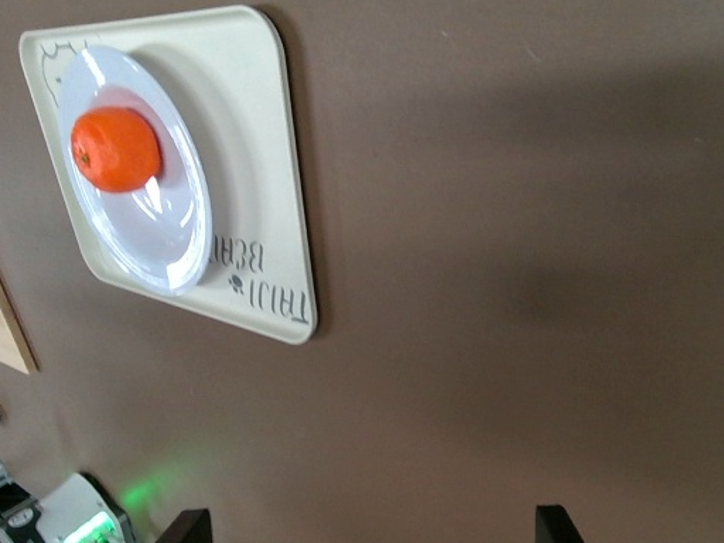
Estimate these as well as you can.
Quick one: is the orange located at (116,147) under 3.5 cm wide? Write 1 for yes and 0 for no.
0
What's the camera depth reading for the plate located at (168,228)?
54.4 cm
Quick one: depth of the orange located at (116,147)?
45.8 cm
